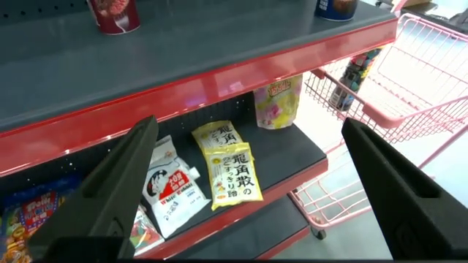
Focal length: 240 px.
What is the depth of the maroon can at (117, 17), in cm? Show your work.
Physical span ≈ 6.2 cm
Edges: (94, 17), (137, 17)
Apparent span = 137 - 94 = 43 px
Distance from the camera = focal length · physical span / apparent span = 240 · 6.2 / 43 = 34.6 cm
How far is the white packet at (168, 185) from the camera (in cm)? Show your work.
Physical span ≈ 12.0 cm
Edges: (145, 198), (189, 174)
Apparent span = √((189 - 145)² + (198 - 174)²) = 50 px
Distance from the camera = focal length · physical span / apparent span = 240 · 12.0 / 50 = 57.6 cm
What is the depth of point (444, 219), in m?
0.070
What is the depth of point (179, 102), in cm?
28.4
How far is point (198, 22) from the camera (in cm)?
38.1
